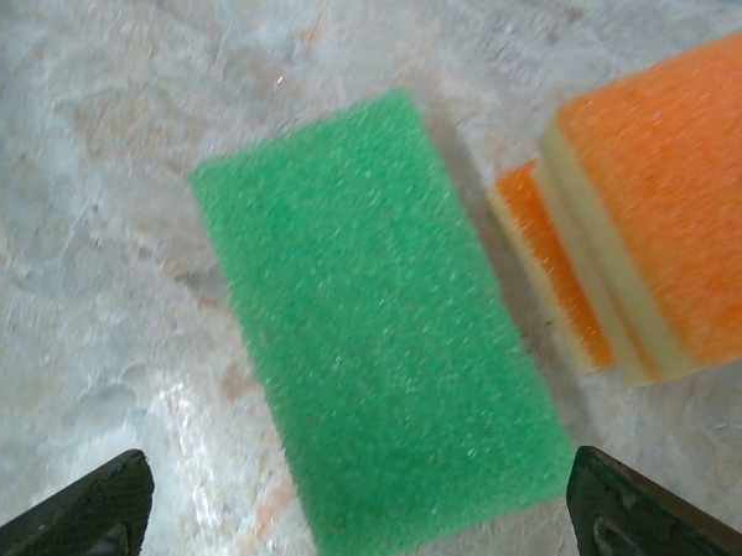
Question: In OpenGL-style texture coordinates with v = 0 at the bottom of the image, which has the smaller v, the pale orange sponge at (641, 155) or the green sponge at (413, 409)?
Answer: The green sponge.

Question: Sweeping your gaze from the left side of the picture, which of the green sponge at (413, 409) or the pale orange sponge at (641, 155) would you notice later?
Answer: The pale orange sponge.

Question: Seen from the reverse side of a transparent slide of this photo, which side of the green sponge at (413, 409) is the pale orange sponge at (641, 155) on: right or left?
Answer: Left.

